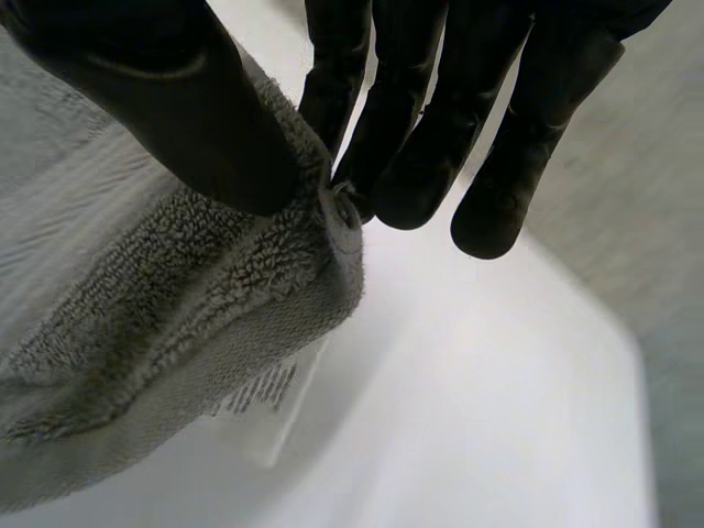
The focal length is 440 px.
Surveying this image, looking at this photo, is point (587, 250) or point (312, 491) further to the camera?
point (587, 250)

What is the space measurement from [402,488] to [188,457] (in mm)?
123

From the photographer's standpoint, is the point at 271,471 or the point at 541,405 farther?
the point at 541,405

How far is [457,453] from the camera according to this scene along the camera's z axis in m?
0.286

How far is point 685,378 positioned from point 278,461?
2.003ft

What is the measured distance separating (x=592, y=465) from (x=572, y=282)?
0.940 ft

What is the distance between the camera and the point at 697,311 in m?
0.540

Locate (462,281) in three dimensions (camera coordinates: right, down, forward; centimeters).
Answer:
(11.2, 2.0, 42.3)

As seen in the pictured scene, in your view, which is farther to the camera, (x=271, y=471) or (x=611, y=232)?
(x=611, y=232)

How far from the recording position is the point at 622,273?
0.566 m

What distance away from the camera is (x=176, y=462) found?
0.195 m

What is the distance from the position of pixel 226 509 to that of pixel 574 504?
268mm

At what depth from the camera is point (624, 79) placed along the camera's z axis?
485mm

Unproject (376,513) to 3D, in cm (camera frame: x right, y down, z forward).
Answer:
(1.5, 13.5, 23.1)

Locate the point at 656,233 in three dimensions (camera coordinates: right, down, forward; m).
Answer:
(0.379, -0.033, 0.529)

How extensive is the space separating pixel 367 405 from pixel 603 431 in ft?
0.886

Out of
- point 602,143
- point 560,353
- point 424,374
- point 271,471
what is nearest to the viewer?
point 271,471

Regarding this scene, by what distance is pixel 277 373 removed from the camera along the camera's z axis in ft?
0.821

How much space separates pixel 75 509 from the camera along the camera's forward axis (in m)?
0.166

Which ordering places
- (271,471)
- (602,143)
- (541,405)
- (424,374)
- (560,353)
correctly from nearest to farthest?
1. (271,471)
2. (424,374)
3. (541,405)
4. (560,353)
5. (602,143)

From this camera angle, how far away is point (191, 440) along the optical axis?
204 mm

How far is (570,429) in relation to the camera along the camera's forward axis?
0.373 meters

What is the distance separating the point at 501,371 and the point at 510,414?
0.125 feet
